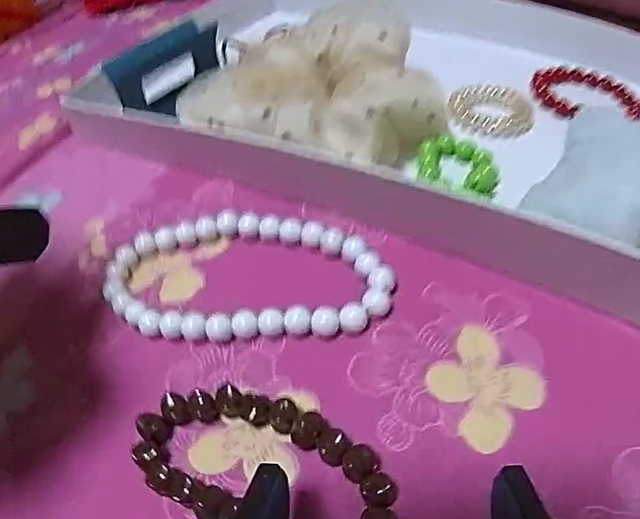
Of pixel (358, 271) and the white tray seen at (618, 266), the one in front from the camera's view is the white tray seen at (618, 266).
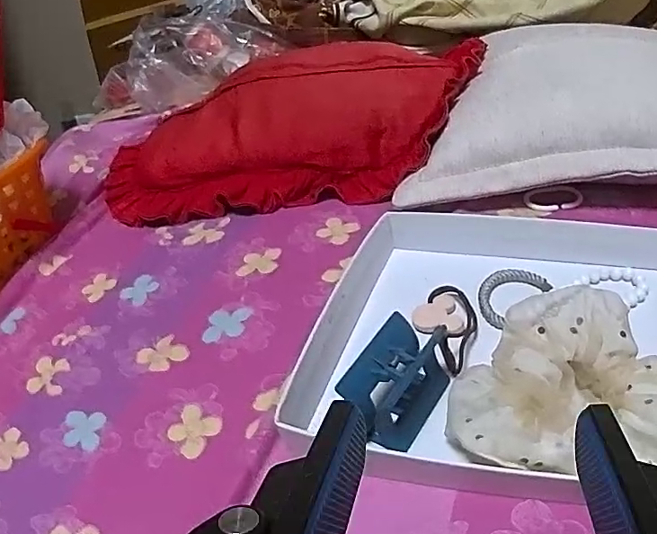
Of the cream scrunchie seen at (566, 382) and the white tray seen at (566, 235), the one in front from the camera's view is the cream scrunchie.
